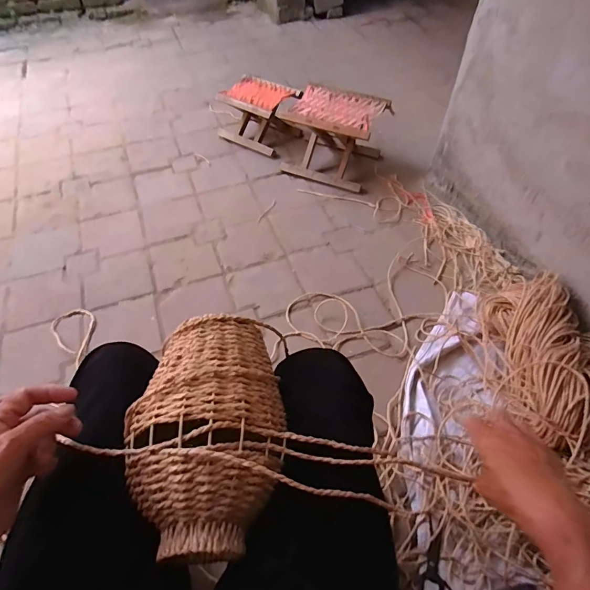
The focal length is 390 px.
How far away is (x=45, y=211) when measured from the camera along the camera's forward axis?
141.0cm

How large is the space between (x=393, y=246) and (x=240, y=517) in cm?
106.6

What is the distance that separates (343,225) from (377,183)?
27.3 cm

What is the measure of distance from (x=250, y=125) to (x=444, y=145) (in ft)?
2.607

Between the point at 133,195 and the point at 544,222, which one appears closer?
the point at 544,222

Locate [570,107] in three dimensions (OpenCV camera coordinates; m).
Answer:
(0.652, -0.443, 0.932)

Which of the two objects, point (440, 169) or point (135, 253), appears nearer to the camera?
point (135, 253)

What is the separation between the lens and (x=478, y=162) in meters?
1.260

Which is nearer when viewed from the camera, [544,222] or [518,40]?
[518,40]

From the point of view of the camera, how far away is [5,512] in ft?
1.057

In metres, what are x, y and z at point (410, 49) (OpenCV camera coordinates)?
(0.686, -1.457, 2.331)

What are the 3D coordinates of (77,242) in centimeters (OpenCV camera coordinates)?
(-72.0, -17.5, 130.5)

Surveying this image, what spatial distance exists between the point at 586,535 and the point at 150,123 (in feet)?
6.384

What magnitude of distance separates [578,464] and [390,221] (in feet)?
2.821

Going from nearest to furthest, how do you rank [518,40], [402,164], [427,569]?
[427,569], [518,40], [402,164]

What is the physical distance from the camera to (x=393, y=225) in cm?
135.8

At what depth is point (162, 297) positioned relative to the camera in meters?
1.146

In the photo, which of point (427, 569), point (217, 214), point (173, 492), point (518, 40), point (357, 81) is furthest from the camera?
point (357, 81)

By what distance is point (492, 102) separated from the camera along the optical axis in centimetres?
114.0

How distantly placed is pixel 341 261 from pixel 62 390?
38.55 inches

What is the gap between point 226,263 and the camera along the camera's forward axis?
1229 mm

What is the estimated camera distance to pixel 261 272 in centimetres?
120.6

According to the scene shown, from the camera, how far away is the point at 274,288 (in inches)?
45.80
